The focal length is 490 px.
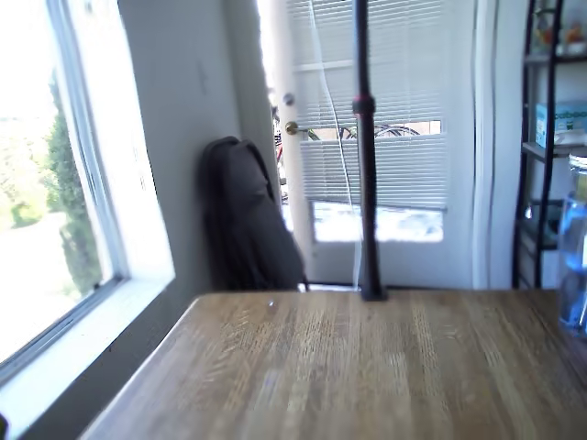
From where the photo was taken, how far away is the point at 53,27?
3.342ft

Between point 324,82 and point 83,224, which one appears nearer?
point 83,224

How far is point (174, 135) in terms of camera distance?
4.070 feet

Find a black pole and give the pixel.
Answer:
[363, 156]

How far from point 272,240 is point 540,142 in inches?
35.14

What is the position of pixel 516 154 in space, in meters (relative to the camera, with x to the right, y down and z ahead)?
(0.752, -0.182, 1.607)

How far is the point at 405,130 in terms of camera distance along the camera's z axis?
1.696m

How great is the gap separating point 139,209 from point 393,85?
968 millimetres

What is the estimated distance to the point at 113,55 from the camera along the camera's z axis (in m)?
1.043

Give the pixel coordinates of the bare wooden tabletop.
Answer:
(367, 367)

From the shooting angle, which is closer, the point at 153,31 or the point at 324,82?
the point at 153,31

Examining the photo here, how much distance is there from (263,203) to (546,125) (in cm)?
88.6

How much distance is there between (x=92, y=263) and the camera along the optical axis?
110.7cm

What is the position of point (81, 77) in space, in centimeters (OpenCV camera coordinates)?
(-44.9, -28.8, 106.3)

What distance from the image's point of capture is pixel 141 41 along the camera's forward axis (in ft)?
3.677

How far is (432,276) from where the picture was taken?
1.839 meters

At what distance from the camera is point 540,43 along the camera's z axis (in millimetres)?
1486

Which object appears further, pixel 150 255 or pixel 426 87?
pixel 426 87

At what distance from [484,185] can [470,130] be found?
19.7 centimetres
